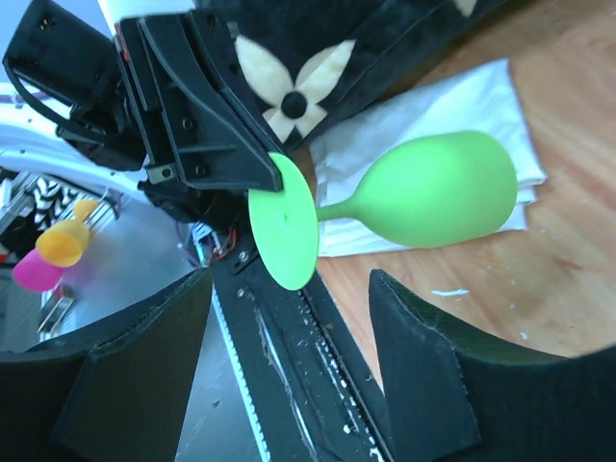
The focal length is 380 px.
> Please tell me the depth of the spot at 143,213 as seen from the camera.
~29.0 inches.
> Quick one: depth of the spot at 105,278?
~28.7 inches.
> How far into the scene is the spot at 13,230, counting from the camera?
~49.5 inches.
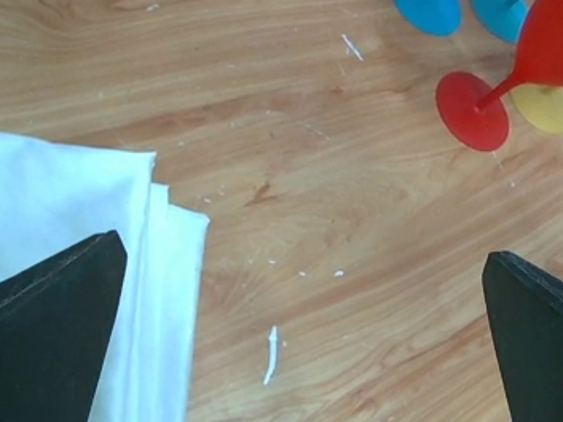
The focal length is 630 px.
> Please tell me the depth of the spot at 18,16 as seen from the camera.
~14.9 inches.
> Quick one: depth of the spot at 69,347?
~4.8 inches.
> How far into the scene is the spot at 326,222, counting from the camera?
~16.3 inches.
